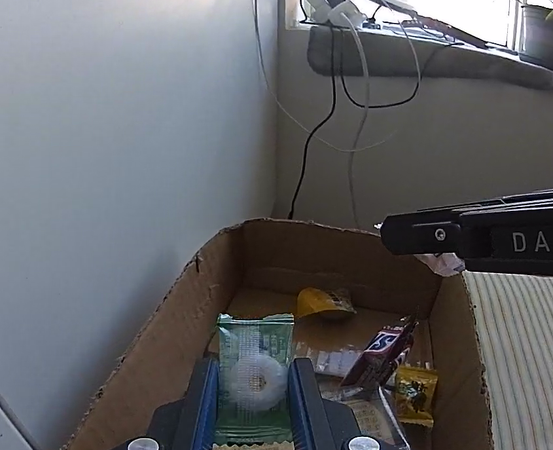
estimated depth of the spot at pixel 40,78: 13.3 centimetres
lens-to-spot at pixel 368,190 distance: 66.6 centimetres
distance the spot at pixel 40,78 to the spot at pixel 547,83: 70.9 centimetres
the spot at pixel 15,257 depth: 13.1 centimetres
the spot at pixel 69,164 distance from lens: 16.1 centimetres
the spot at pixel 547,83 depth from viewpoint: 54.0 centimetres
